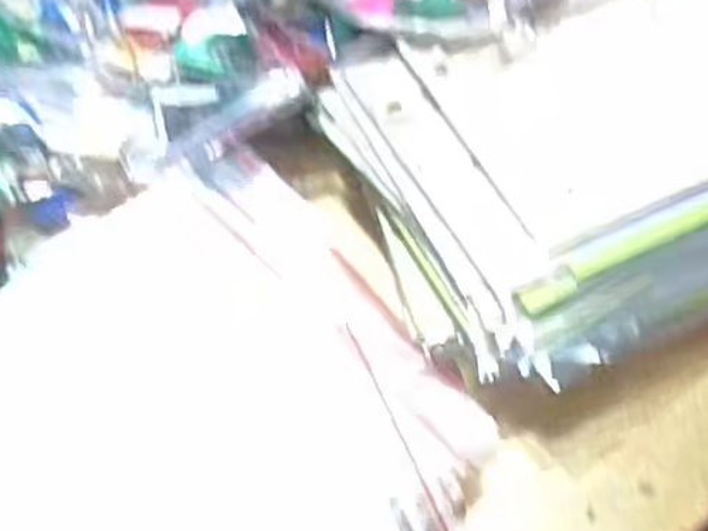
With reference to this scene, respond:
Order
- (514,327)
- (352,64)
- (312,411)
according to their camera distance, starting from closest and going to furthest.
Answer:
(514,327)
(312,411)
(352,64)

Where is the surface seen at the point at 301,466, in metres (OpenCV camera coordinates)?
(-0.018, 0.072, 0.351)

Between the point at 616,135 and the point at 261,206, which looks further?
the point at 261,206

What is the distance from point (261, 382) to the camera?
0.371 meters

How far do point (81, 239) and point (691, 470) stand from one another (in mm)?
256

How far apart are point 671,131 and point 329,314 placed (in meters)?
0.150

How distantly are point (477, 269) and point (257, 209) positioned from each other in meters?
0.107

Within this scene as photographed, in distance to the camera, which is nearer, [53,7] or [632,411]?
[632,411]

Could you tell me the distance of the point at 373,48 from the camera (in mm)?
397

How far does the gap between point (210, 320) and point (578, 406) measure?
14.6 centimetres

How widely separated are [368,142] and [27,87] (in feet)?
0.477

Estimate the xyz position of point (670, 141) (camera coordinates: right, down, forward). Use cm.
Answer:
(12.1, -4.8, 35.7)

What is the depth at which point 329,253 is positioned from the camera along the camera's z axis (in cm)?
38.5

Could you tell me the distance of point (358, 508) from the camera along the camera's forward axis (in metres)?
0.342

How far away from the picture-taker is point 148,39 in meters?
0.407

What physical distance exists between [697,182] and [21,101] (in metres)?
0.274

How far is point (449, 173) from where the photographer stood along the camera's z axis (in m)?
0.362

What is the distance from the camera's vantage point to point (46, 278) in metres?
0.400

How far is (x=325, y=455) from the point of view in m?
0.351

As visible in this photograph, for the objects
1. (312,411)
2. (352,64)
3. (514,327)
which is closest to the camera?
(514,327)

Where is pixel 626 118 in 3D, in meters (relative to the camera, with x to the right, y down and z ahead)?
(0.107, -0.058, 0.368)

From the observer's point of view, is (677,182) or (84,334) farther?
(84,334)

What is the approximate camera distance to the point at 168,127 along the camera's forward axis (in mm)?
404
